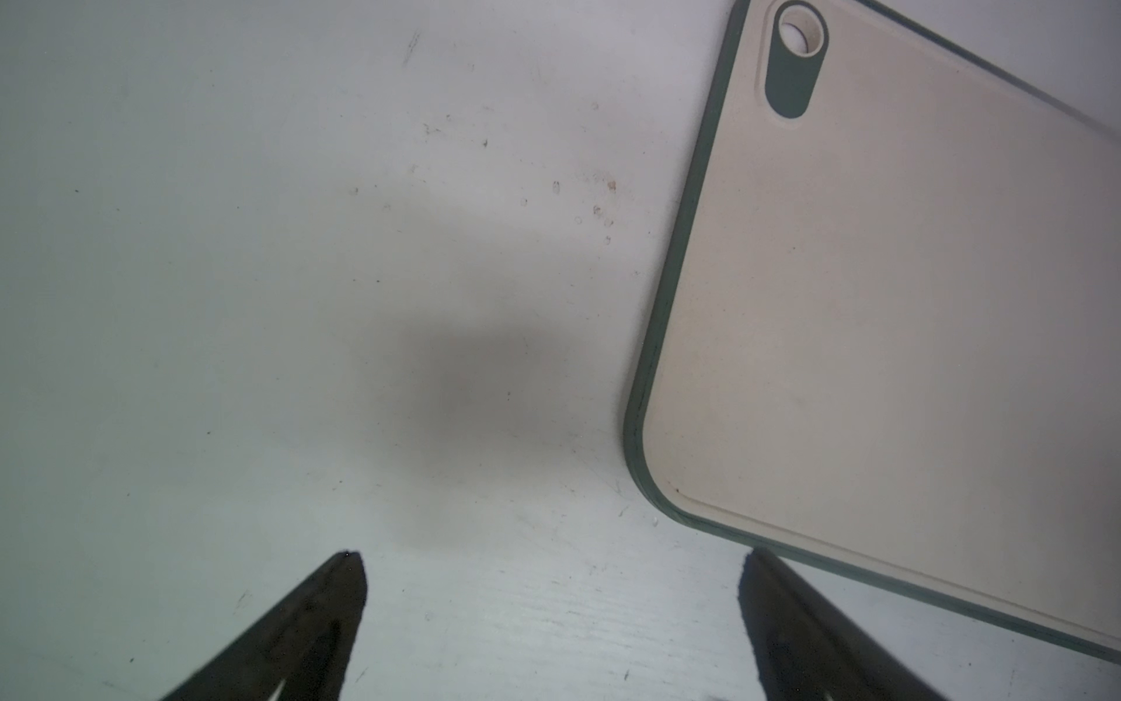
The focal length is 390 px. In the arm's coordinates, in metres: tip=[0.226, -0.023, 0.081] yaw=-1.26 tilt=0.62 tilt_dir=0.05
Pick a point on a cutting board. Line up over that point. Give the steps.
Cutting board: pixel (873, 412)
Going straight down, the gripper lands at: (526, 496)
Gap right in the image ≈ 0.172 m
Gap up in the image ≈ 0.031 m
Image right, in the arm's axes = (cos(yaw), sin(yaw)) = (cos(-1.26), sin(-1.26)) = (0.306, -0.952)
Image up, in the arm's axes = (-sin(yaw), cos(yaw)) = (0.952, 0.306)
Move = gap right × image right + gap up × image up = 0.172 × (0.306, -0.952) + 0.031 × (0.952, 0.306) = (0.082, -0.154) m
Goal = tip + move = (0.226, -0.023) + (0.082, -0.154) = (0.308, -0.177) m
Length of the move = √(0.082² + (-0.154)²) = 0.174 m
Already lined up (within 0.02 m)? 0.174 ≥ 0.02, so no
